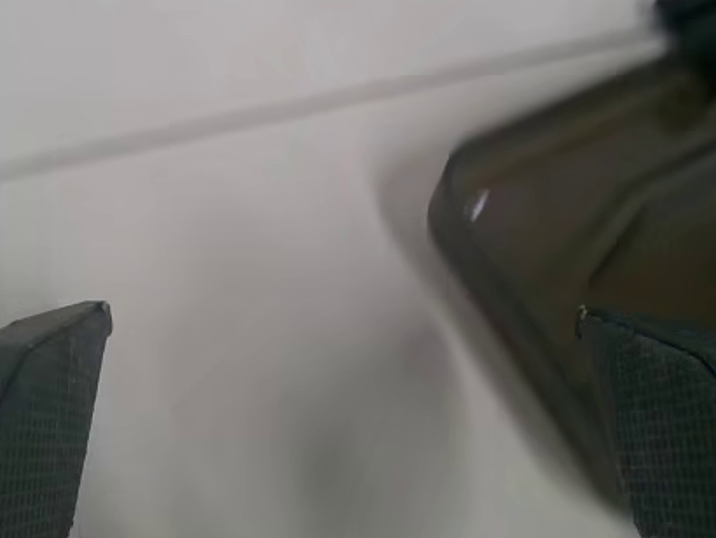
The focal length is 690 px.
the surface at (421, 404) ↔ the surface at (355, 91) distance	0.073 m
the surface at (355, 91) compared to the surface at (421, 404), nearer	the surface at (421, 404)
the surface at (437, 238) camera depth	0.142 m
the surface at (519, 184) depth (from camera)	0.145 m
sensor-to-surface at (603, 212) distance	0.143 m
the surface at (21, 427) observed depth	0.066 m
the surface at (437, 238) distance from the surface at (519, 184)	0.020 m
